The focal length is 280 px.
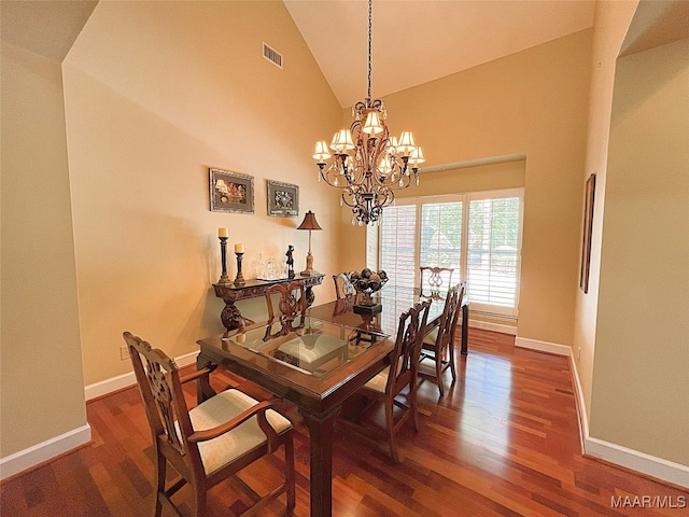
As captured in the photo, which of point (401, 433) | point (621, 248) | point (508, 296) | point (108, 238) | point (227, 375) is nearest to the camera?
point (621, 248)

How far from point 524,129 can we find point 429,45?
1655 millimetres

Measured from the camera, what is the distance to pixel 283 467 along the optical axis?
179cm

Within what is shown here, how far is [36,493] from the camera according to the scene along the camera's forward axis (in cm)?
158

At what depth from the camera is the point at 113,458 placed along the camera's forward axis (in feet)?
6.01

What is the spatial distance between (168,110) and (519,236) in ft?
14.4

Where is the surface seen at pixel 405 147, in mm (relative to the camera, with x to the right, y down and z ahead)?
(509, -933, 2377)

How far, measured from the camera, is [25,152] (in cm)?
162

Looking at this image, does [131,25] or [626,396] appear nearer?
[626,396]

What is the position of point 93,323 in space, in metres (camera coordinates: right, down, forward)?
(-2.16, 0.56, 2.44)

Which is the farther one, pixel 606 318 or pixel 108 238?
pixel 108 238

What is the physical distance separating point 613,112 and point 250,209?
340cm

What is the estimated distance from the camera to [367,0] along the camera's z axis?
3.43m

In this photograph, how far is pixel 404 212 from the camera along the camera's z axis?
479 cm

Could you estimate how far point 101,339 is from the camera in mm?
2498

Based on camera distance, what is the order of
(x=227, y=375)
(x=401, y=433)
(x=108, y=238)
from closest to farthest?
(x=401, y=433)
(x=108, y=238)
(x=227, y=375)

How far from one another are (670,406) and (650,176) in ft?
4.43

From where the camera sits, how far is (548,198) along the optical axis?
3396 mm

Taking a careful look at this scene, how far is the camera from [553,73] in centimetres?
329

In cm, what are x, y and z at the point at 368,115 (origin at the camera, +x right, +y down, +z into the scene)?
(20, -120, 239)

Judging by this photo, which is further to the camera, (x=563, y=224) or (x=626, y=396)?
(x=563, y=224)

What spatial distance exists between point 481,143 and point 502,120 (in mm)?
343

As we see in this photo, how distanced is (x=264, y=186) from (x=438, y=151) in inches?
98.9
